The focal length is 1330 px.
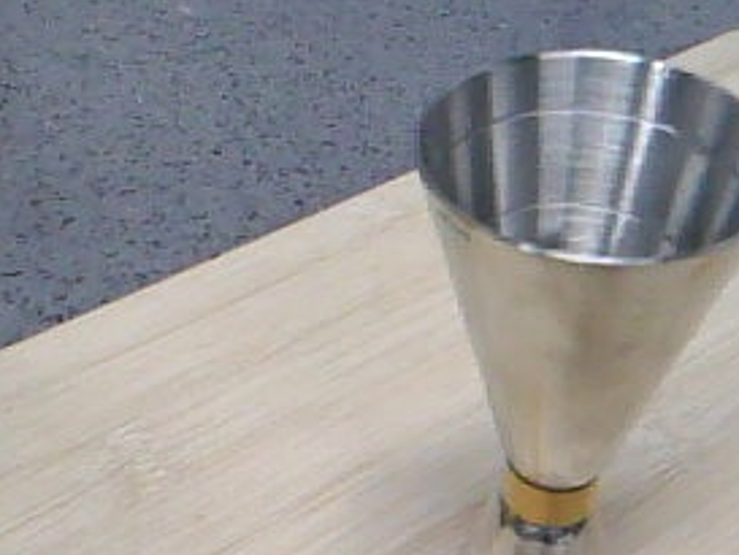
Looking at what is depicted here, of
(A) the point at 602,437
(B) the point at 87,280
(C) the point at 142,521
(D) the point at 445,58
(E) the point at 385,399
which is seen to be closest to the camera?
(A) the point at 602,437

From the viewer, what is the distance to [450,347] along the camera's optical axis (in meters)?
0.310

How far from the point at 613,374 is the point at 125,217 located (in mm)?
224

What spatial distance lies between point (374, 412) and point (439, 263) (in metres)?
0.054

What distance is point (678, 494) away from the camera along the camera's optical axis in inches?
10.94

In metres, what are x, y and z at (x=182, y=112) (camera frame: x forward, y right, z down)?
(0.417, -0.058, -0.052)

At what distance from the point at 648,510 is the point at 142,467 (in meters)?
0.106

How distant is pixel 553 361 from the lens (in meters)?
0.177

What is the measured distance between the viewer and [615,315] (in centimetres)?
16.8

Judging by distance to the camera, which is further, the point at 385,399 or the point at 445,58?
the point at 445,58

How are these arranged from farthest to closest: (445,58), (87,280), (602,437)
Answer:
(445,58) → (87,280) → (602,437)

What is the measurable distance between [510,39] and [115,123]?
138 mm

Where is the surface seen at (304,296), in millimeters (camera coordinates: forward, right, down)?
(323, -16, 5)

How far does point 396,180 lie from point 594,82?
0.165 meters

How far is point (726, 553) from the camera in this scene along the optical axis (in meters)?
0.266

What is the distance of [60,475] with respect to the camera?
0.279 meters

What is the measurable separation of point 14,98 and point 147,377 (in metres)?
0.156

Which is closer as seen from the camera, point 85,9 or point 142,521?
point 142,521

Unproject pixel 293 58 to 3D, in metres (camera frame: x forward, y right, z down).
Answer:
(0.442, -0.025, -0.073)

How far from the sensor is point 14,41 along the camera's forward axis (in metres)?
0.447

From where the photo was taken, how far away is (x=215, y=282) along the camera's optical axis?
0.326 m

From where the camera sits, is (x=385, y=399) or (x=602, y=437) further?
(x=385, y=399)

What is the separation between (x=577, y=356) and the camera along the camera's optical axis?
0.174 meters
